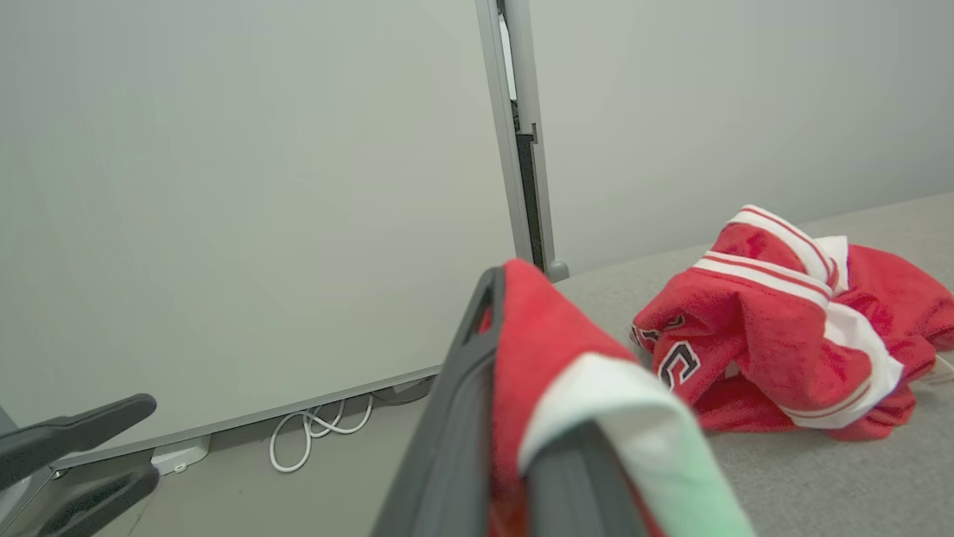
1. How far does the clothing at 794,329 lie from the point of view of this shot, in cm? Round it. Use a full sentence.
The distance from the camera to the clothing at 794,329 is 22 cm.
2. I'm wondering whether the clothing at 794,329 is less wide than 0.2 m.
Yes.
